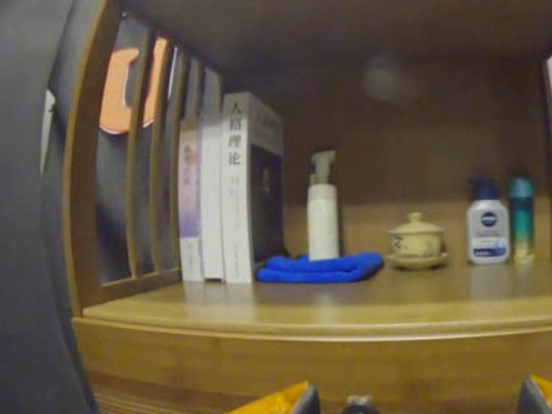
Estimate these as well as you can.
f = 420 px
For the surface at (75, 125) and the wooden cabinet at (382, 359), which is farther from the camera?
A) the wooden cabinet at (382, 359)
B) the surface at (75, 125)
B
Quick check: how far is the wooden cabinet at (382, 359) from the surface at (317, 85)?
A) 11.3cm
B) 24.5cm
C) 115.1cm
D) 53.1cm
D
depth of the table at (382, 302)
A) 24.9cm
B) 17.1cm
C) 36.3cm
C
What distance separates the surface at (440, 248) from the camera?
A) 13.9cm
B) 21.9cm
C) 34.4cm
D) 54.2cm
D
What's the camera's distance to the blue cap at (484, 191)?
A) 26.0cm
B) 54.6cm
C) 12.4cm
B
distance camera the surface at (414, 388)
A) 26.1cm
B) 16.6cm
A
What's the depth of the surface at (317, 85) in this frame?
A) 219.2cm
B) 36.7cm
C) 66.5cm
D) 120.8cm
C
